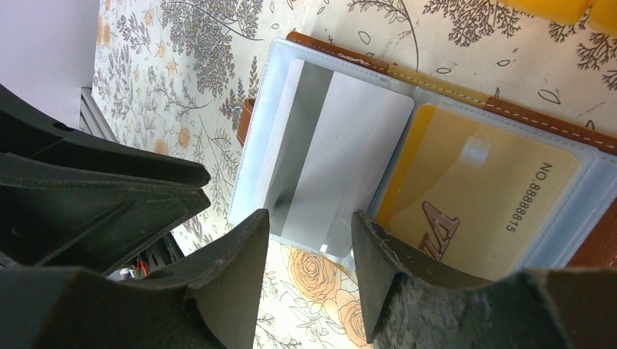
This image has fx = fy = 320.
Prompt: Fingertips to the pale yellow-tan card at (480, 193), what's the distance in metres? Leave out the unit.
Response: 0.073

